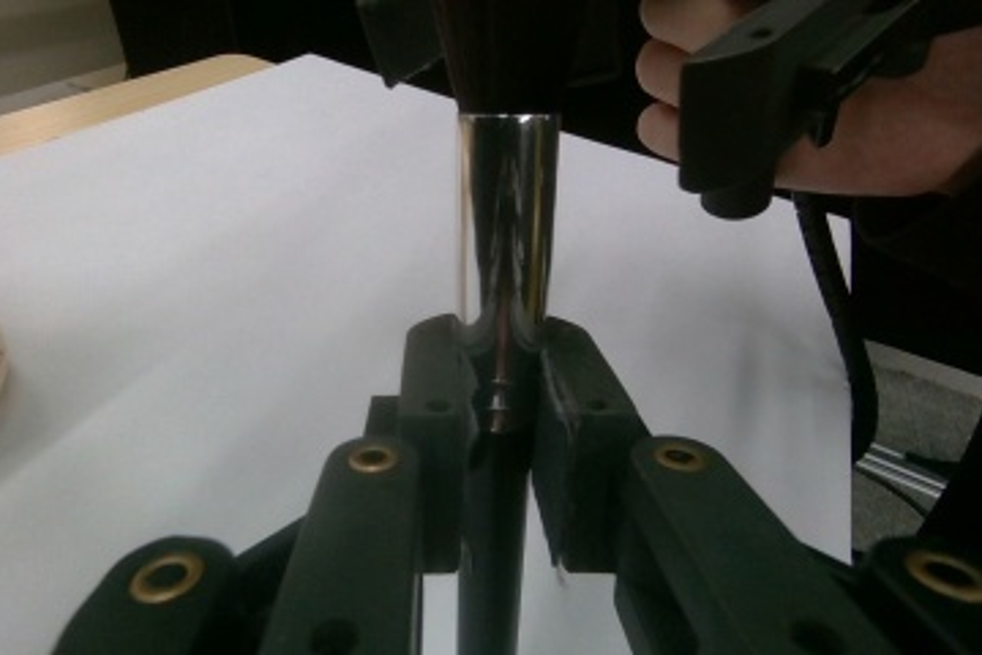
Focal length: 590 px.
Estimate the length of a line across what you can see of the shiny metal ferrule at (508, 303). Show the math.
Real size ≈ 4.4 cm
Endpoints: (508, 115), (508, 429)
Size in pixels = 429 - 115 = 314 px
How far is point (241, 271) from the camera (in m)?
0.31
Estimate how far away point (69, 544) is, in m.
0.19
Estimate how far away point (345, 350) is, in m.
0.27
